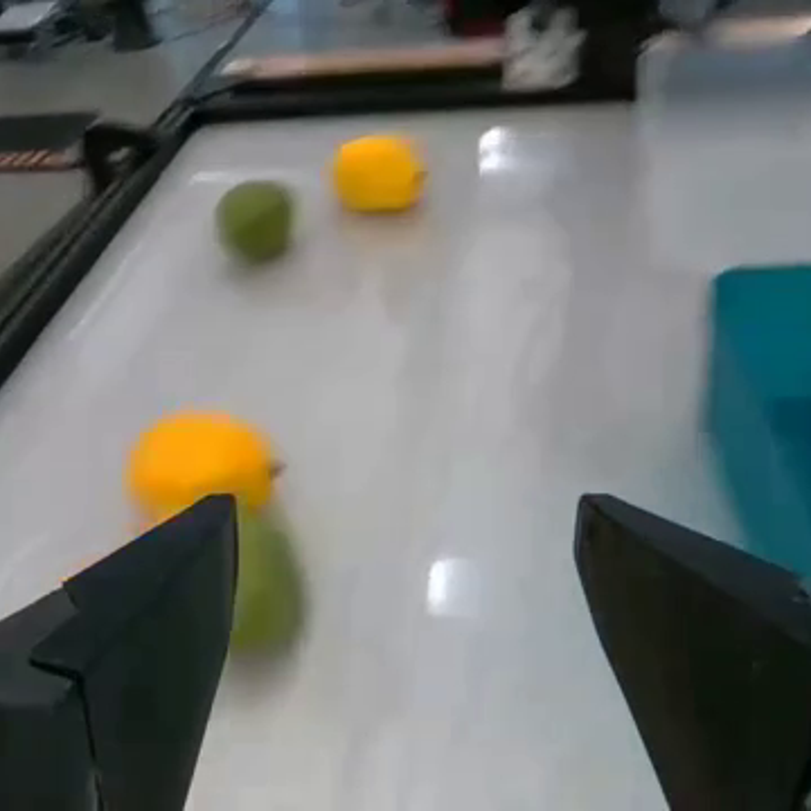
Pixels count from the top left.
<question>In the camera image, if the gripper moves a little to the right, is it moving toward or away from the green fruit at pixel 255,206?
A. toward
B. away from</question>
<answer>B</answer>
<question>Does the green fruit at pixel 255,206 lie within pixel columns 0 to width / 2?
A. no
B. yes</question>
<answer>B</answer>
